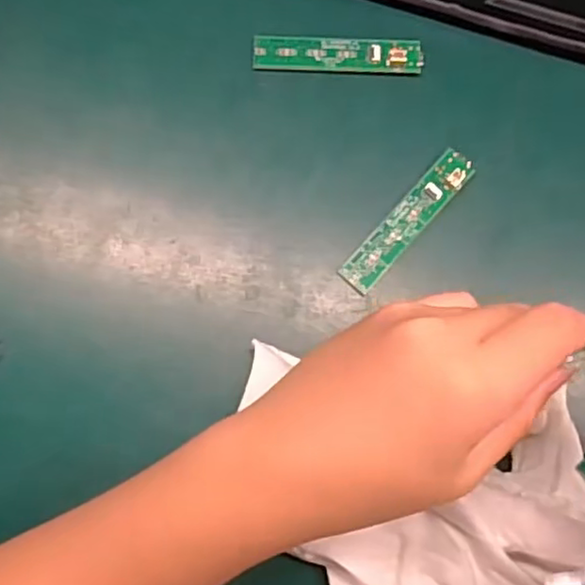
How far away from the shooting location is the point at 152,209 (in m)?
0.302

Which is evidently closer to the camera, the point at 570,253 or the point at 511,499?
the point at 511,499

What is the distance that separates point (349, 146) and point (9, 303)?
0.174 metres

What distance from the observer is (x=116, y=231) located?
298 millimetres

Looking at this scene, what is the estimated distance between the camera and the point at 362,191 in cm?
30.7

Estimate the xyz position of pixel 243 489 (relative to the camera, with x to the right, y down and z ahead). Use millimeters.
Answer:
(-15, 60, 198)

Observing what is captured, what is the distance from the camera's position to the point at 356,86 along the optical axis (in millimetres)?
315

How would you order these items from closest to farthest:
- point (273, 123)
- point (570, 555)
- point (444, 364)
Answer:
point (444, 364), point (570, 555), point (273, 123)

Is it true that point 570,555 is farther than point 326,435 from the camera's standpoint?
Yes

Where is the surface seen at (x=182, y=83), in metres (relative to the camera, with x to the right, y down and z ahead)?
(-0.054, -0.103, 0.313)

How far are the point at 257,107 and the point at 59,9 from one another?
10.9 centimetres

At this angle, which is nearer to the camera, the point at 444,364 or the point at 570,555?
the point at 444,364

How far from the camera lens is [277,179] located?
308 mm

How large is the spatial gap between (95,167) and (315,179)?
4.12 inches

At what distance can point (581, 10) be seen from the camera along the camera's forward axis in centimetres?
30.3

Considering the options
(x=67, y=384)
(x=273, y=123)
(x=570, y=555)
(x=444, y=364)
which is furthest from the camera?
(x=273, y=123)

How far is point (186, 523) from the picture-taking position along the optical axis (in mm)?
204

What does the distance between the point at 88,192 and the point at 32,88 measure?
0.198 ft

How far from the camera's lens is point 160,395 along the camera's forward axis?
0.937 feet

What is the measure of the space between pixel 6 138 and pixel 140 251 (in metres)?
0.085

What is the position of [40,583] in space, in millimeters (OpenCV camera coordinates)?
(-84, 97, 217)

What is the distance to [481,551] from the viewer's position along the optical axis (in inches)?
9.99

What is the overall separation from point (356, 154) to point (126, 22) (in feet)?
0.429
